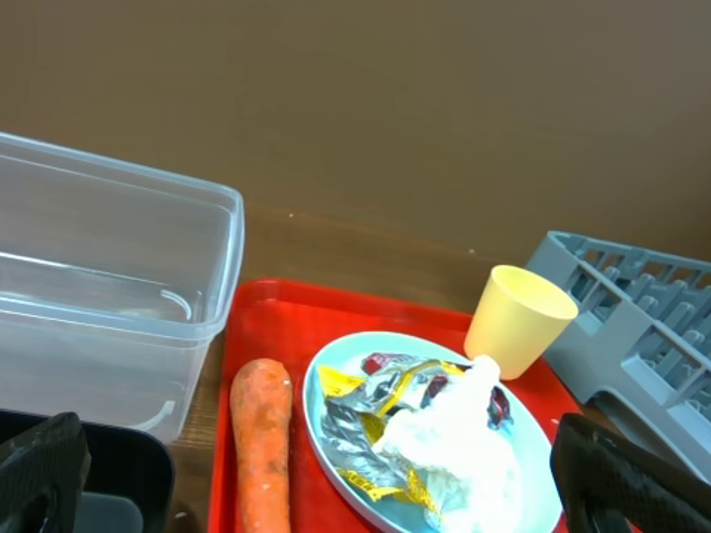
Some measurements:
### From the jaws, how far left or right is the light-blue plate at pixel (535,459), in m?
To line the gripper up with the light-blue plate at pixel (535,459), it needs to move 0.153 meters right.

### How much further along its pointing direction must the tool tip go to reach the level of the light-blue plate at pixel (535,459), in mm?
Looking down the gripper's axis, the fingertips are behind the light-blue plate at pixel (535,459) by 177 millimeters.

